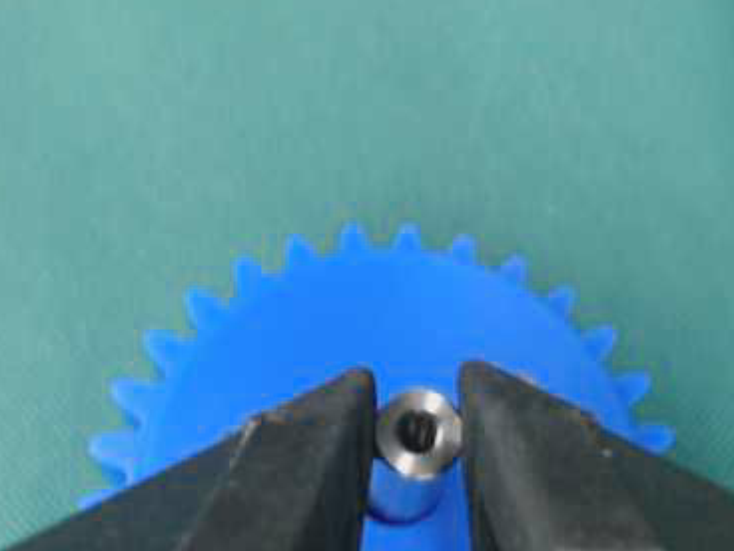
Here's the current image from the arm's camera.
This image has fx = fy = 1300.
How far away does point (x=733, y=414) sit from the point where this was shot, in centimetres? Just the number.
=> 21.4
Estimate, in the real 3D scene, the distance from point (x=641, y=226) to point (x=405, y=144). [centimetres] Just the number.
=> 4.4
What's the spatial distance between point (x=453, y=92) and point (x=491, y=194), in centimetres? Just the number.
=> 2.1
